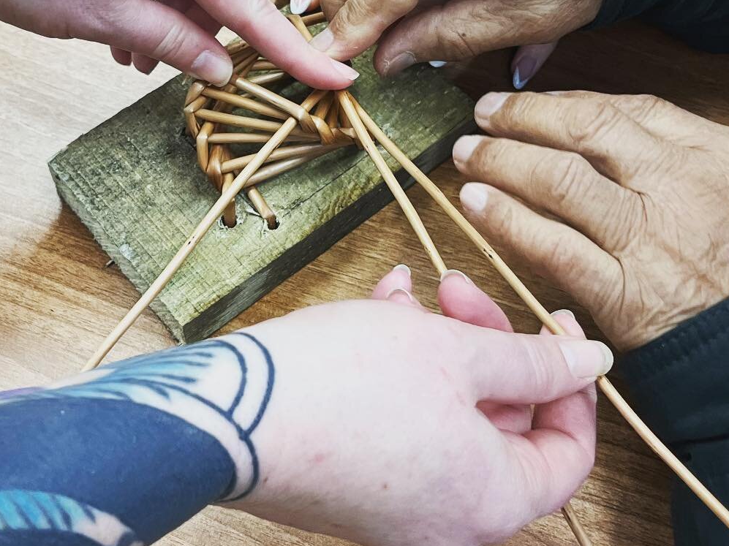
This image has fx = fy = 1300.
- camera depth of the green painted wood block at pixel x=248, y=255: 554 mm
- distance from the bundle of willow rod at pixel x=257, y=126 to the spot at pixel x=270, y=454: 181 mm
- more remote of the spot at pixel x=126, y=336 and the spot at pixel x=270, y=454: the spot at pixel x=126, y=336
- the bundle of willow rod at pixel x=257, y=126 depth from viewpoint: 565 mm
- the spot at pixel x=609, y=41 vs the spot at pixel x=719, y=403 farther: the spot at pixel x=609, y=41
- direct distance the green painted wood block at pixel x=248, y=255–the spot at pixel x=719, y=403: 200 mm
